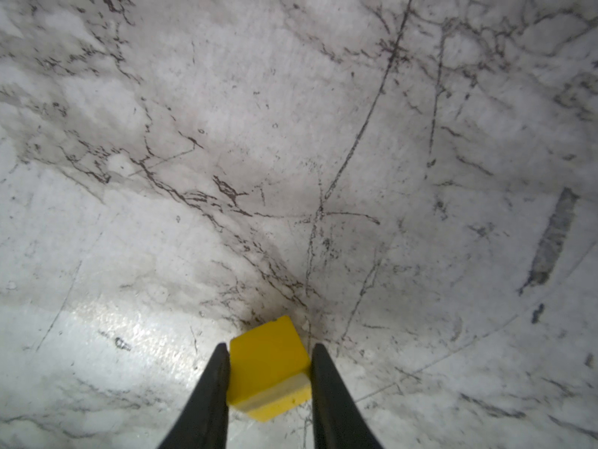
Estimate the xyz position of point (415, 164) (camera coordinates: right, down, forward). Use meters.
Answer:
(0.050, -0.025, 0.117)

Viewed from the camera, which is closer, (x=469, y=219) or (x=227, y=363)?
(x=227, y=363)

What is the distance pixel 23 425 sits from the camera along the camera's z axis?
124 millimetres

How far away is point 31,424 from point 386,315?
0.20 metres

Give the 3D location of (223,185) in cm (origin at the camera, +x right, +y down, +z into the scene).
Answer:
(-3.6, -1.7, 11.4)

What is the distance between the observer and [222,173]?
113 mm

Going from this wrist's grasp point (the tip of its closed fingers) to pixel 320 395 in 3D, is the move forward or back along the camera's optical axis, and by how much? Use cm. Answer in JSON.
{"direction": "back", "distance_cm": 2.3}

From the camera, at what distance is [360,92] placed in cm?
11.2

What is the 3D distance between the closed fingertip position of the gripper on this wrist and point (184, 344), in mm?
54

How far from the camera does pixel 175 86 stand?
108 millimetres

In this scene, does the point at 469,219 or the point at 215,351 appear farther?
the point at 469,219

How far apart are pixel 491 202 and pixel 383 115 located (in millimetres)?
59

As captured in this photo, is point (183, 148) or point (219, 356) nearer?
point (219, 356)

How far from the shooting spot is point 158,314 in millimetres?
120

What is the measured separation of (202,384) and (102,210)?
9.4cm

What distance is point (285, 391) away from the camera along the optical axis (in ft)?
0.30

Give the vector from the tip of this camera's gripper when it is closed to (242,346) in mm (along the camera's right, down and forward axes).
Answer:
(-12, -1, 6)

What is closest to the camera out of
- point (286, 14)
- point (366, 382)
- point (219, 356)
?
point (219, 356)

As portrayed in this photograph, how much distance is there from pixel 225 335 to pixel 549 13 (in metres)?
0.19

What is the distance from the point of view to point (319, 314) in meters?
0.12

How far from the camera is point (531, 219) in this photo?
121 mm

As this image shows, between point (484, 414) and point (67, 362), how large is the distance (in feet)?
0.68

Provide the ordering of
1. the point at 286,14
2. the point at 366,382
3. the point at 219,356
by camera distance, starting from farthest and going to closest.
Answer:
the point at 366,382, the point at 286,14, the point at 219,356

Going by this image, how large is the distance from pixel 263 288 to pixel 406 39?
12.1 centimetres

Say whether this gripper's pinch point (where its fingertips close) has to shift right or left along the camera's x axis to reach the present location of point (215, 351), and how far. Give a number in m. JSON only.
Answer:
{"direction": "left", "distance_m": 0.017}

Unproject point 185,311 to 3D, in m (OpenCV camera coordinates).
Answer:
(-0.057, 0.040, 0.120)

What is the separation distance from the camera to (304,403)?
0.416 feet
